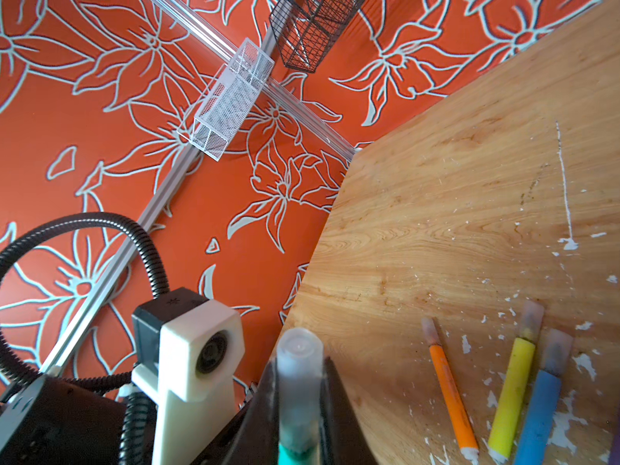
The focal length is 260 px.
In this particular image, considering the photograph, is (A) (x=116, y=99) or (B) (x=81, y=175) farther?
(A) (x=116, y=99)

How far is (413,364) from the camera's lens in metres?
0.345

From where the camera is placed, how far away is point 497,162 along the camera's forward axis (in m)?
0.387

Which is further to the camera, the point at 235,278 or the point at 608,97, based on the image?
the point at 235,278

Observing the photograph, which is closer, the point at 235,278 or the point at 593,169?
the point at 593,169

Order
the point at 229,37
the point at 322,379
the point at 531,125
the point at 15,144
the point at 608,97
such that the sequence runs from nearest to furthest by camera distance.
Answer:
the point at 322,379, the point at 608,97, the point at 531,125, the point at 15,144, the point at 229,37

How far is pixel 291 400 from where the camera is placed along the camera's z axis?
7.6 centimetres

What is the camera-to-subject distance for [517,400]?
9.46 inches

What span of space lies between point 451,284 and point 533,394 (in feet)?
0.455

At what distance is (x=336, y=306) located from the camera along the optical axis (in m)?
0.546

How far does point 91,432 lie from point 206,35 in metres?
0.865

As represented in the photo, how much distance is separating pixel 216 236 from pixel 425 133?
56.2cm

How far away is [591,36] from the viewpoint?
1.181 feet

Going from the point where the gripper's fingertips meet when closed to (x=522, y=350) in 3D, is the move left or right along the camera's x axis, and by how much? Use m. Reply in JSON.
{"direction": "right", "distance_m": 0.200}

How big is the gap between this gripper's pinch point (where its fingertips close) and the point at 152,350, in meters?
0.073

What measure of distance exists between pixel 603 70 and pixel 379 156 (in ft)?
1.387

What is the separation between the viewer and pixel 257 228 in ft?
2.447

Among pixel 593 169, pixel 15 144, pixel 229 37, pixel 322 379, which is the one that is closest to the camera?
pixel 322 379

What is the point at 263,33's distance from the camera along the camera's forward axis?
0.657m

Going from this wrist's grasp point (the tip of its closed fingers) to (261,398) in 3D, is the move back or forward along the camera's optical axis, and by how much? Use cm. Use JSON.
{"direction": "back", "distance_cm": 2.1}

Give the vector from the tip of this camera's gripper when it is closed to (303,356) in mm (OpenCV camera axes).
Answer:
(3, -11, -12)

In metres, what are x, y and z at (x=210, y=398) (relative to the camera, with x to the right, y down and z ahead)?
(-0.052, 0.080, 0.134)

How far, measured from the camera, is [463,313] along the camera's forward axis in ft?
1.063

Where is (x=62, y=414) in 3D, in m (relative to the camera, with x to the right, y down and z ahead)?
(-0.140, 0.096, 0.144)

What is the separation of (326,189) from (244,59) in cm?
41.8

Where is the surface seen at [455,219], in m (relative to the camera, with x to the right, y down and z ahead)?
(0.218, -0.020, 0.403)

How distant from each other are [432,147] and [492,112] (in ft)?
0.363
